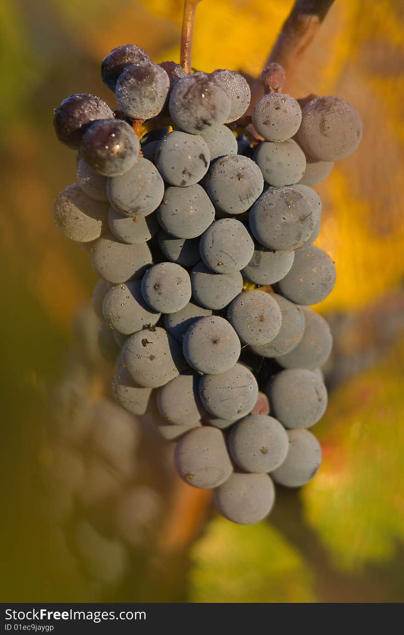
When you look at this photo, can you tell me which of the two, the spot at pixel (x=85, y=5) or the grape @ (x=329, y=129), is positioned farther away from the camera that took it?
Probably the spot at pixel (x=85, y=5).
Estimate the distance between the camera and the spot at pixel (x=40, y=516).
Depth: 20.5cm.
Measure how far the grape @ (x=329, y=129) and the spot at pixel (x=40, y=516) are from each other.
approx 16.5cm
